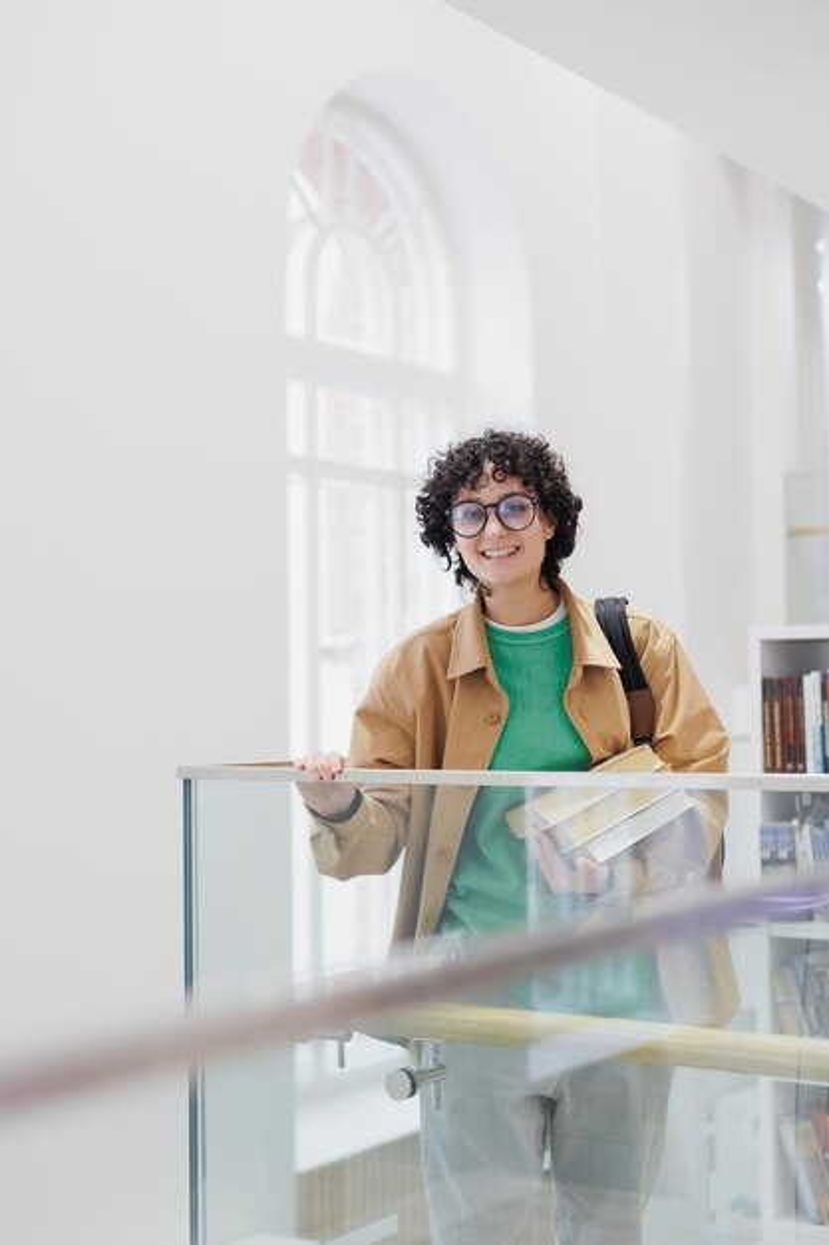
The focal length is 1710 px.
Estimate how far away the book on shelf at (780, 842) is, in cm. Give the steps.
Opposite edges: (776, 820), (776, 869)
True size: about 6.9 cm
Size in pixels = 869 - 820 = 49 px
Distance from the camera = focal length * true size / size in pixels = 1710 * 6.9 / 49 = 240.8 cm
